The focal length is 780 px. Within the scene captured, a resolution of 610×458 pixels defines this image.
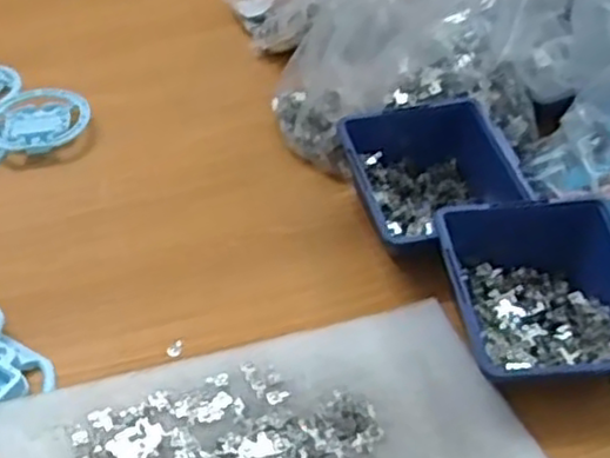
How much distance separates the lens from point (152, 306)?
0.59 m

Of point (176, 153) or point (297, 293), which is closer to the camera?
point (297, 293)

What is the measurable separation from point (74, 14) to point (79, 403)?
1.984 ft

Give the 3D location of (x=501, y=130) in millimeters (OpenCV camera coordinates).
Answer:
(152, -78, 685)

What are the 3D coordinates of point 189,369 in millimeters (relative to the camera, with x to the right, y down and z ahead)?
(-82, 98, 538)

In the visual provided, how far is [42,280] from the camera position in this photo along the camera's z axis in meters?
0.61

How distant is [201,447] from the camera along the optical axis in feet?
1.61

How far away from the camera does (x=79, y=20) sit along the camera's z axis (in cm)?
94.5

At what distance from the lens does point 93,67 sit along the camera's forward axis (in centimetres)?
86.3

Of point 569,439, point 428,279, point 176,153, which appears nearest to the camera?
point 569,439

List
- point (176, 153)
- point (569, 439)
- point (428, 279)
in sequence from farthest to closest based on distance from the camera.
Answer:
1. point (176, 153)
2. point (428, 279)
3. point (569, 439)

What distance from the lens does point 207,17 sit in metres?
0.90

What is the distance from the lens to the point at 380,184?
67.2cm

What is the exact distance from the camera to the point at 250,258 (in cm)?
63.9

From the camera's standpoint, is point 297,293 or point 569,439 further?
point 297,293

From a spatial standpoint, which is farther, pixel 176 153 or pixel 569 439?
pixel 176 153

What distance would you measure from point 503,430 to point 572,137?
255 millimetres

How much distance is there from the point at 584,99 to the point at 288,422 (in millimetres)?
370

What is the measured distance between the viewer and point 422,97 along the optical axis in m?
0.72

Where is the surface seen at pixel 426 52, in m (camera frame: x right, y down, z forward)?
(0.097, -0.149, 0.719)

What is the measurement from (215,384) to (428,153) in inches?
12.83

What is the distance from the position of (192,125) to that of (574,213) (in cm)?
34.6

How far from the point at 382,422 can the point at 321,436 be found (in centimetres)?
4.1
